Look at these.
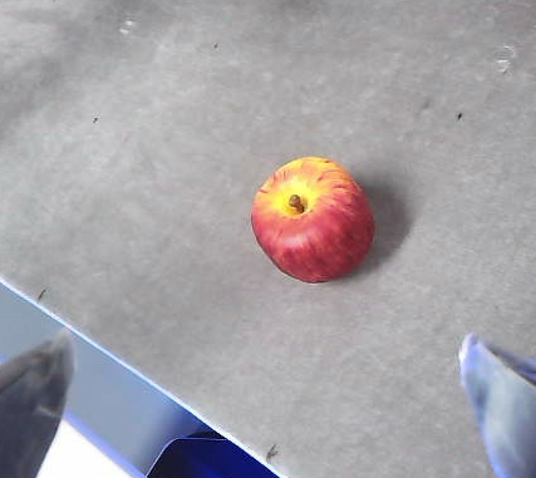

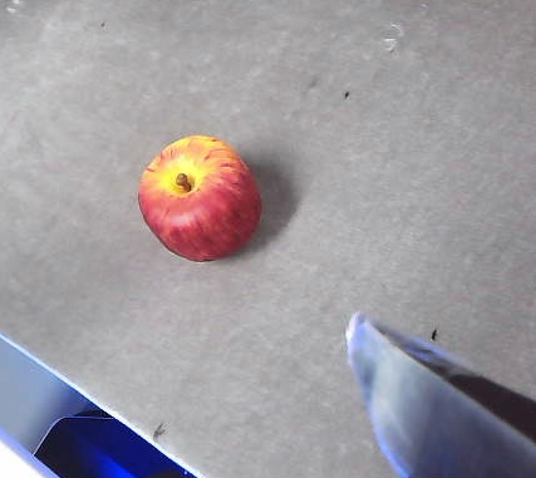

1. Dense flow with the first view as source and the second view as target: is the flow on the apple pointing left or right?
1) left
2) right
1
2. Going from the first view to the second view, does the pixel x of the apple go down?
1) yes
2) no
1
